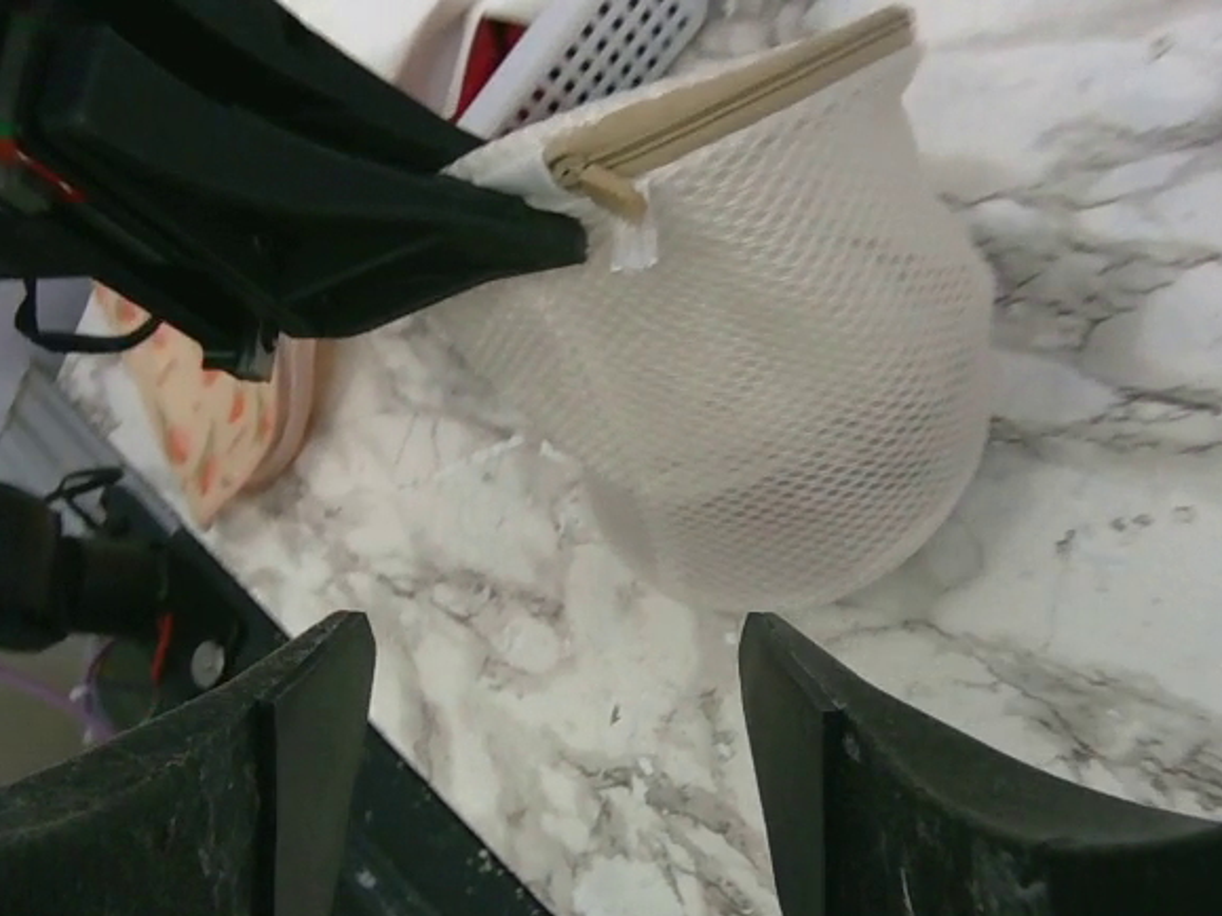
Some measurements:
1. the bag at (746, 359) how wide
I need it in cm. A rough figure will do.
14
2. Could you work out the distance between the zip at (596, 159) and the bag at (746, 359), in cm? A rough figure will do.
7
